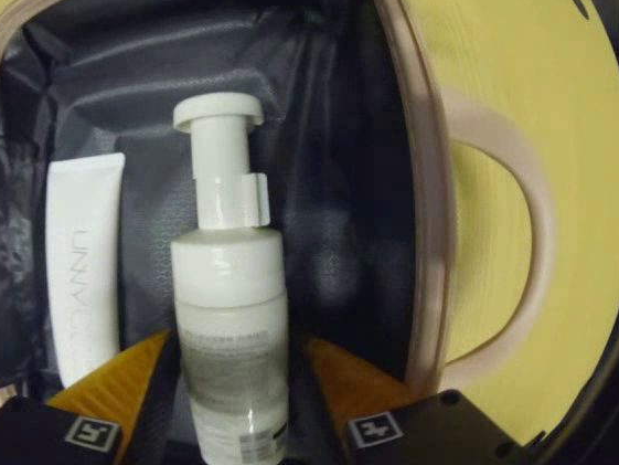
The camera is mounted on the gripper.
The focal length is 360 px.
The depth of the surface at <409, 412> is 8.0 cm.
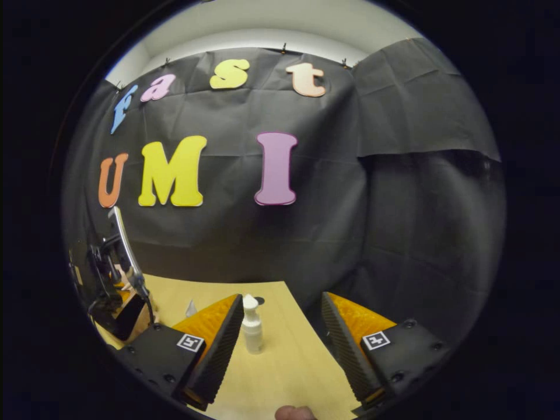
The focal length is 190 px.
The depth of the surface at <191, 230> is 74.6 cm.
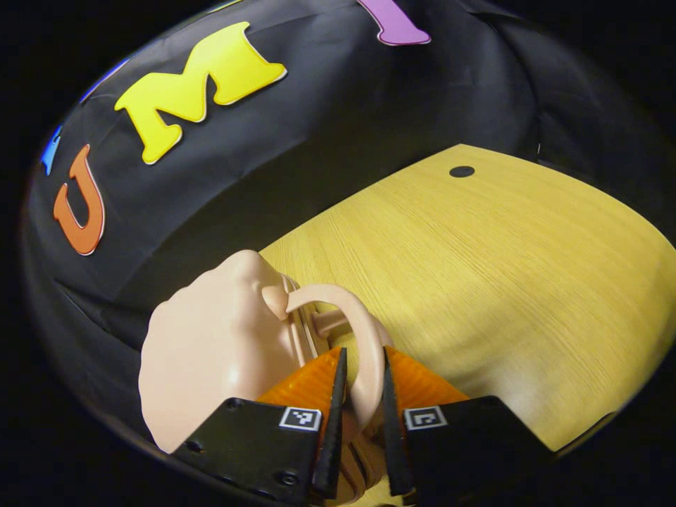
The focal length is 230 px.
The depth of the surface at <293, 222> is 43.6 cm.
